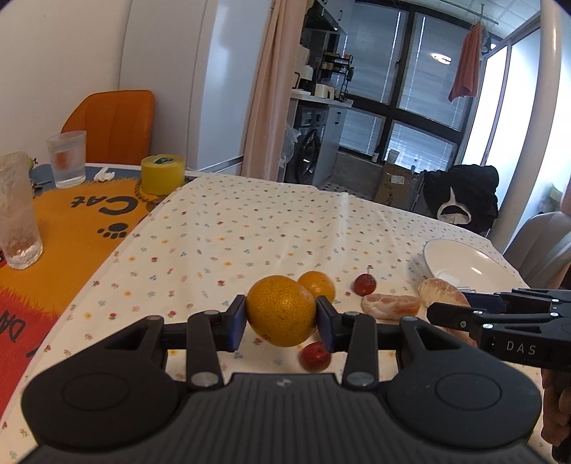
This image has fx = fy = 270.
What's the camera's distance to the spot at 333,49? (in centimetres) From the lens, the spot at 333,49 is about 230.8 centimetres away.
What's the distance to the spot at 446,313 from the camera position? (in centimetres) The z-distance from the camera to the spot at 446,313 is 17.2 centimetres.
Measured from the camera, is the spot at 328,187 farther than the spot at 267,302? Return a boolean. True
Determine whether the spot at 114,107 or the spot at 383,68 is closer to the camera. Between the spot at 114,107 and the spot at 383,68, the lens is nearest to the spot at 114,107.
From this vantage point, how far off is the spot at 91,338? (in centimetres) The camera's distance to the spot at 91,338 comes out to 16.9 centimetres.
